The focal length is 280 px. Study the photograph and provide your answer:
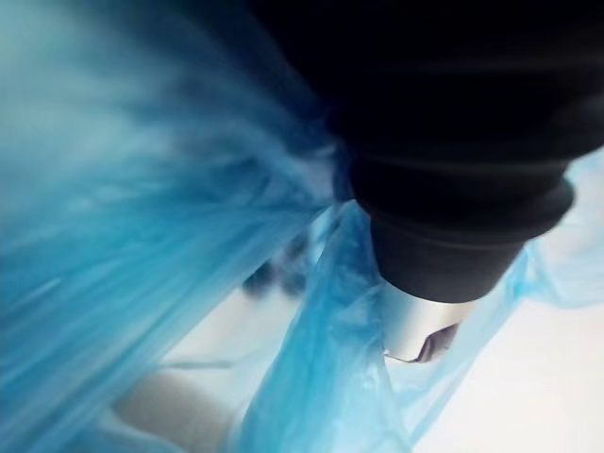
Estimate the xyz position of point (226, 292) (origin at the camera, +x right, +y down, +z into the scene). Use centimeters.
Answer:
(-3.7, 2.6, 12.7)

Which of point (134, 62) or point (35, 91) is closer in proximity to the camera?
point (35, 91)

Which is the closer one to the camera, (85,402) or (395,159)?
(395,159)

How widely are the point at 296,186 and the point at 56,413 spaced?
0.125 metres

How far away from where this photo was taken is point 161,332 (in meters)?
0.113

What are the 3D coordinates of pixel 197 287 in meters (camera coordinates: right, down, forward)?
(-0.046, 0.022, 0.118)

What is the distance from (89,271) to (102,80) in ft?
0.303

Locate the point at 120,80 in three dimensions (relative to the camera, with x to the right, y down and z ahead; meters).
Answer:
(-0.090, -0.073, 0.137)

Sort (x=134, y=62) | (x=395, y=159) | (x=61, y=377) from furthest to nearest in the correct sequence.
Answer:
(x=134, y=62), (x=61, y=377), (x=395, y=159)

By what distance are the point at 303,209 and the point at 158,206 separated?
0.060m

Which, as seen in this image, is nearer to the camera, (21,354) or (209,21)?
(21,354)

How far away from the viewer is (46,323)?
0.092 m

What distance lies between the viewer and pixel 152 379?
115mm

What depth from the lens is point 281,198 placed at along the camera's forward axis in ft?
0.422

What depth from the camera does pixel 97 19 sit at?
13.3 cm

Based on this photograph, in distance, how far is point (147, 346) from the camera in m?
0.111

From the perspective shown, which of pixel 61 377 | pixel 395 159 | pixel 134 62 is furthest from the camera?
pixel 134 62

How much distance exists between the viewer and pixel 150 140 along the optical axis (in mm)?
126

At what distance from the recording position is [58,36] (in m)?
0.126

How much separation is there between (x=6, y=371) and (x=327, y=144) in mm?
135

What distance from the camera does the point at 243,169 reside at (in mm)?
126

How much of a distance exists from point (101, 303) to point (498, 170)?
130mm

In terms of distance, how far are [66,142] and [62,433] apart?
0.343 feet
